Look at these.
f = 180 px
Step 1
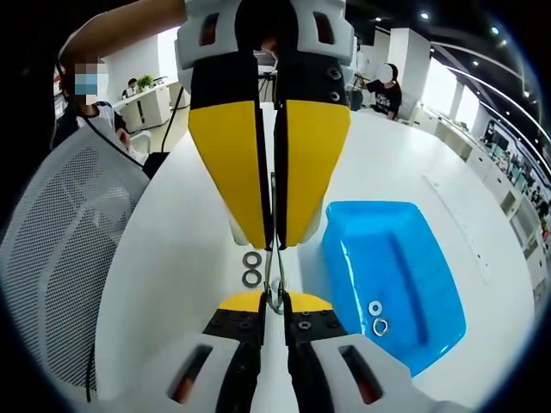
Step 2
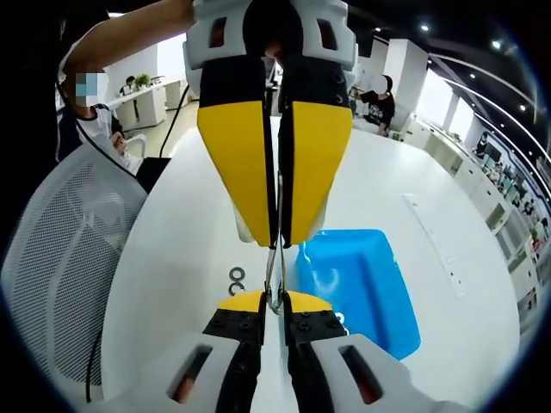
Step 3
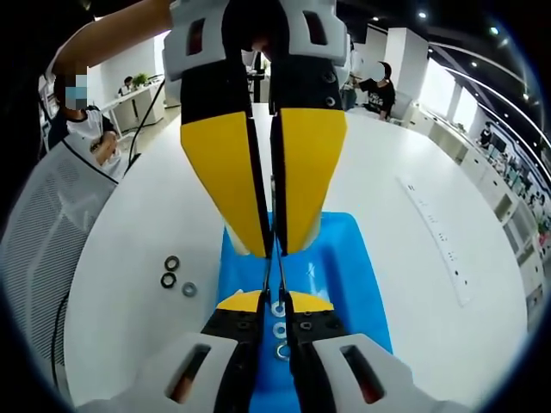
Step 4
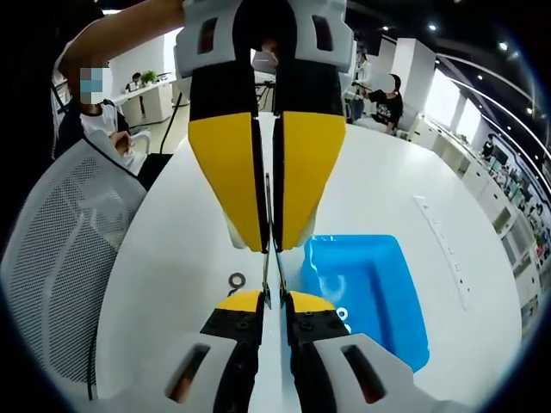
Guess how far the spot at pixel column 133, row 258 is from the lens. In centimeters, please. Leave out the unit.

18.5

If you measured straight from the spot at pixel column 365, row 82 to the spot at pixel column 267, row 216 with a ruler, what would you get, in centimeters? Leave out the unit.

202.8

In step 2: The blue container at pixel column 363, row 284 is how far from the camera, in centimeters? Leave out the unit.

21.3

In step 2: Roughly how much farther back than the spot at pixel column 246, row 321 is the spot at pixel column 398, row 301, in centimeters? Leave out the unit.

8.9

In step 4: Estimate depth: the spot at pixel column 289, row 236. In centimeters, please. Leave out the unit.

6.3

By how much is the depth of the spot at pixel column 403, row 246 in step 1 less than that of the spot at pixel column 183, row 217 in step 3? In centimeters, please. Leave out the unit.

3.7

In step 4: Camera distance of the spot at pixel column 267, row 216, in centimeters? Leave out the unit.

6.5

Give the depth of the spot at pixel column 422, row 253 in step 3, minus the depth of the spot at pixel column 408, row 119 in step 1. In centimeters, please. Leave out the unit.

-136.1

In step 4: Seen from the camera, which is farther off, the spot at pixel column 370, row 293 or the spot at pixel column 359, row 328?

spot at pixel column 370, row 293

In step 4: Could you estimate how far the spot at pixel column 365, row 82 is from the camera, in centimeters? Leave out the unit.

134.1

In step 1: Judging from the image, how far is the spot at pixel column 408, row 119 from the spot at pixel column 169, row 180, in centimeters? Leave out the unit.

243.1

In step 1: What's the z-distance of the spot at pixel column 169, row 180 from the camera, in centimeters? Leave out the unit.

26.3

